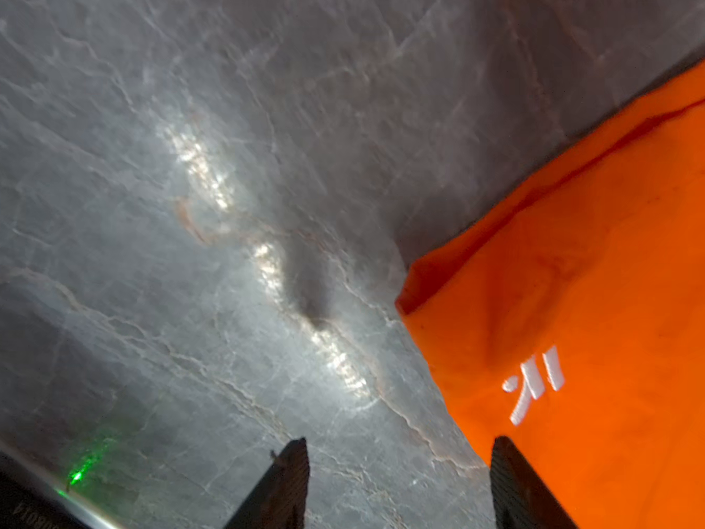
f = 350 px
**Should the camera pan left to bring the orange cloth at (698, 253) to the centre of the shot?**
no

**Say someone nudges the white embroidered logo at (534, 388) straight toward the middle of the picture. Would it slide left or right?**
left

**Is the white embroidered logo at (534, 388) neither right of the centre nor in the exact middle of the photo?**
no

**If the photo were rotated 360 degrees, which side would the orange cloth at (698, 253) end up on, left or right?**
right

